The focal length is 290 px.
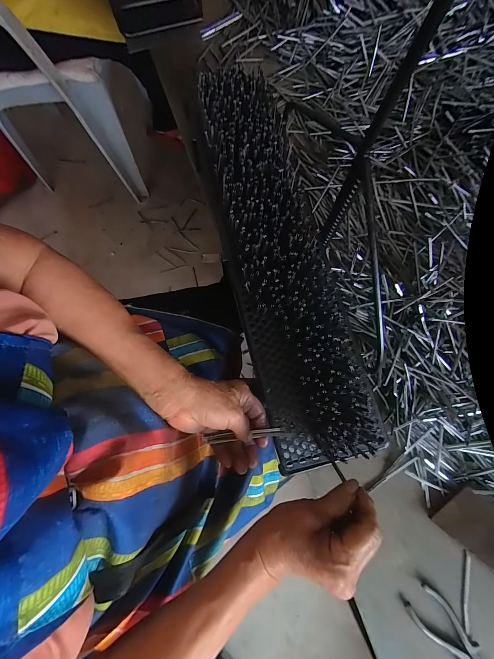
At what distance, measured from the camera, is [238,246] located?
398 millimetres

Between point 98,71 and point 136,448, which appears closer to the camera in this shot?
point 136,448

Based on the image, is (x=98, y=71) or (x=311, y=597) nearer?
(x=98, y=71)

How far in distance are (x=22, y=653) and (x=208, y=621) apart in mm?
148

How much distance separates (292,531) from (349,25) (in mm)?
846

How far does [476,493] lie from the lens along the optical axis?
0.410 metres

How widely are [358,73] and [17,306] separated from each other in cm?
73.0

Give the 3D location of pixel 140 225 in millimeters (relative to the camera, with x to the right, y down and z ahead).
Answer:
(-393, -381, 1055)

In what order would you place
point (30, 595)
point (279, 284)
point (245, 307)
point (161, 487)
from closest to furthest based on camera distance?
1. point (30, 595)
2. point (161, 487)
3. point (279, 284)
4. point (245, 307)

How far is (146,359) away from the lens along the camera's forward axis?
0.295 meters

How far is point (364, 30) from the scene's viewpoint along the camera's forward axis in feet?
1.843

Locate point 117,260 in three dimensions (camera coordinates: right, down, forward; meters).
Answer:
(-0.465, -0.247, 1.033)

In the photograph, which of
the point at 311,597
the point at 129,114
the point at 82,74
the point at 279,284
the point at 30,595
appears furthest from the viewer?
the point at 129,114

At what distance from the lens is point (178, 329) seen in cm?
46.3

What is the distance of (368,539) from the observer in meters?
0.236

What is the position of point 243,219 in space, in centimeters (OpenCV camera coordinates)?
(-0.5, -15.1, 39.4)

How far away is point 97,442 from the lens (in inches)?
9.83

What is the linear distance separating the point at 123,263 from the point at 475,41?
1.052 meters

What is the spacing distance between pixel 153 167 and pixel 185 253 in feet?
1.353

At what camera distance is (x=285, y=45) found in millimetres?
592

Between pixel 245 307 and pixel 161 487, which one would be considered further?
pixel 245 307

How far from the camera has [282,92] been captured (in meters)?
0.581

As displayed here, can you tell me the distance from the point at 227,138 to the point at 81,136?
920 mm
